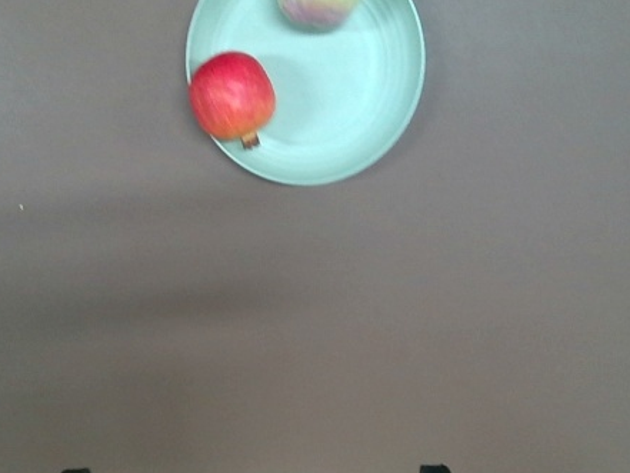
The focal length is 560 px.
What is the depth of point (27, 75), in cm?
54.8
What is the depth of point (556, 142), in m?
0.55
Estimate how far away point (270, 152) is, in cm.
55.4
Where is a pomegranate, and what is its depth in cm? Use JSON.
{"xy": [230, 92], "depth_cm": 48.4}
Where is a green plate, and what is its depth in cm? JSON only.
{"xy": [349, 82], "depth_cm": 53.5}
